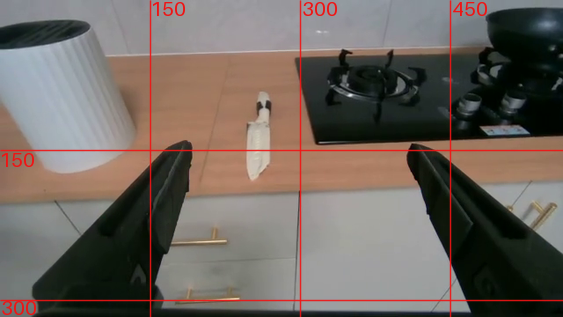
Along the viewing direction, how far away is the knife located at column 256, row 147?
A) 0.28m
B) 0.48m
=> B)
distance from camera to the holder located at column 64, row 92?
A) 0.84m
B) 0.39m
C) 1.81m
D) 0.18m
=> B)
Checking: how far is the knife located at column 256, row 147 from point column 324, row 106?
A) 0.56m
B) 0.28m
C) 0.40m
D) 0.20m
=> D)
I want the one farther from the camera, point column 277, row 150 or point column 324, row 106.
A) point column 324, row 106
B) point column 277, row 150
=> A)
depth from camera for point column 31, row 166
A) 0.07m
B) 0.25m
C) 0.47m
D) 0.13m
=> C)
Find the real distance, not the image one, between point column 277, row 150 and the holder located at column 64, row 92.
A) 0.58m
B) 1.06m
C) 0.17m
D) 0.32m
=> D)
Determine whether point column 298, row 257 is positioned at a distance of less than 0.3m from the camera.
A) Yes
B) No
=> B)
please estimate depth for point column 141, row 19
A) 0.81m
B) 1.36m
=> A)
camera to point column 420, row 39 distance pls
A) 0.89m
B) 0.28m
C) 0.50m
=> A)
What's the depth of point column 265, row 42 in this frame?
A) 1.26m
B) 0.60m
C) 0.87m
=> C)
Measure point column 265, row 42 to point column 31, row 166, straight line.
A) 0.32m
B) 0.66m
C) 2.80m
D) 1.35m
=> B)
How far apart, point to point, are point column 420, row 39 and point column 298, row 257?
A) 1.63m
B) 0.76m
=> B)
